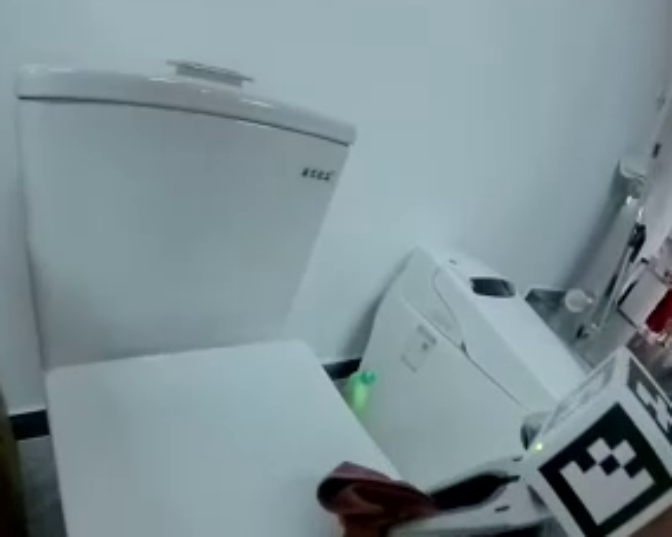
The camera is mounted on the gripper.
The distance between the lens and the tank near (181, 218) is 34.3 centimetres.
In camera coordinates, the point at (69, 410) has a depth of 24.9 centimetres.
The nearer to the camera, of the point at (505, 443) and the point at (436, 261), is the point at (505, 443).
The distance separating the tank near (181, 218) and the point at (188, 346) is roughly 17.4 centimetres.
In the real scene, the point at (436, 261) and the point at (57, 287) are separated by 80.4 centimetres, point to point.
